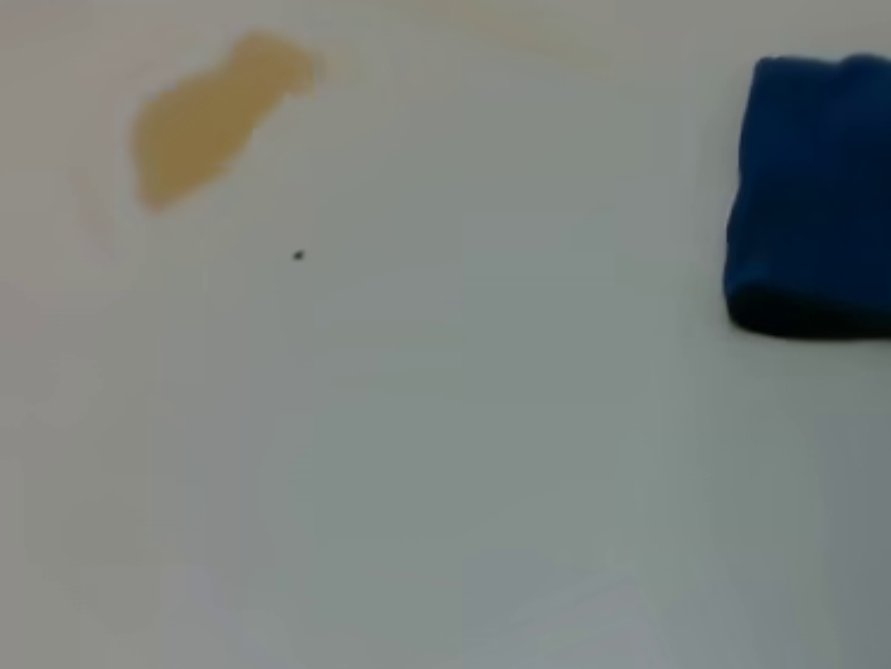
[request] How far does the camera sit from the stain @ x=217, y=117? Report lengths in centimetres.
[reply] roughly 58.2 centimetres
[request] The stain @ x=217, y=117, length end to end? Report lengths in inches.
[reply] roughly 3.3 inches
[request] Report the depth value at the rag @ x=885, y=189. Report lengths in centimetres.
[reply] roughly 54.1 centimetres
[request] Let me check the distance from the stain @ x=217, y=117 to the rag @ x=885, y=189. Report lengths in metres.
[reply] roughly 0.265 metres
